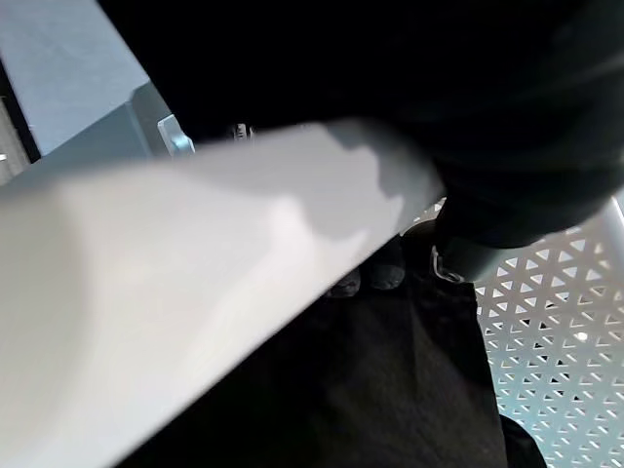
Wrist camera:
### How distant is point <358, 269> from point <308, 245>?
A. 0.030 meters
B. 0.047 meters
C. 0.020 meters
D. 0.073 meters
B

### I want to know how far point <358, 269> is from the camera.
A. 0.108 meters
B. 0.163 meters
A

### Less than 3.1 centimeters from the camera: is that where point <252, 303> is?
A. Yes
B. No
B

